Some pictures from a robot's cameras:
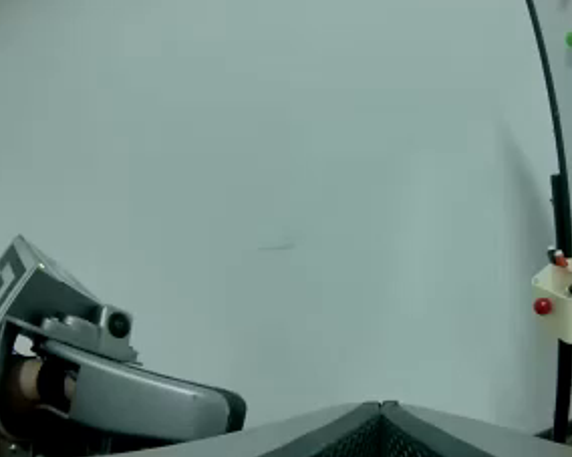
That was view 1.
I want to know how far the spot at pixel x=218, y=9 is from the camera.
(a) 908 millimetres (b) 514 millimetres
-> a
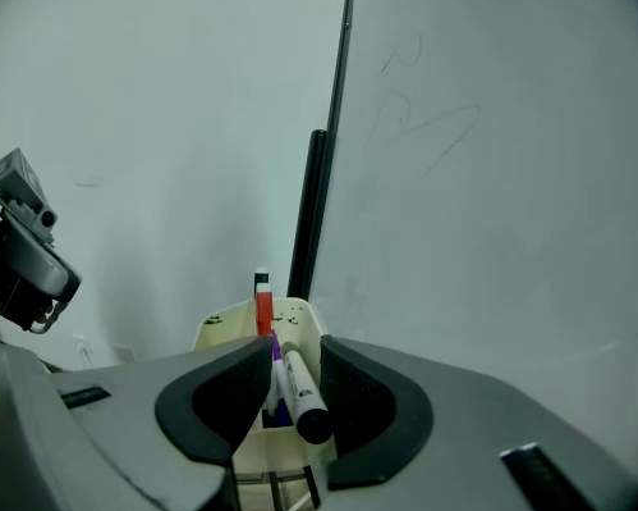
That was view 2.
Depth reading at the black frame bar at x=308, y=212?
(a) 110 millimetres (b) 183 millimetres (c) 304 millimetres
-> b
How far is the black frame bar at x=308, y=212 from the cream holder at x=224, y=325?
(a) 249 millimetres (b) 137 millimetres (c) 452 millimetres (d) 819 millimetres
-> b
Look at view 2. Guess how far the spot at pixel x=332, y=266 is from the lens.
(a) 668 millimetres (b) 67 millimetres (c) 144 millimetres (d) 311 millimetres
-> c
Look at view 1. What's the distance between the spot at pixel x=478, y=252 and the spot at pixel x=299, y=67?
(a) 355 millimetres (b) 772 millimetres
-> b
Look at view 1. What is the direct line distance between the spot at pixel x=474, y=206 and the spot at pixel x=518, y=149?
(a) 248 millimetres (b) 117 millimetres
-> a
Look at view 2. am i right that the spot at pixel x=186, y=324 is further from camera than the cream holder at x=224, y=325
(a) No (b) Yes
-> b
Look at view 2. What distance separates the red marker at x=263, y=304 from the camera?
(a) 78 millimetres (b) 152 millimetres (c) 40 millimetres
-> b
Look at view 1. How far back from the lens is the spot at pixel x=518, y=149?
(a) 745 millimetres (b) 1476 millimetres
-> a
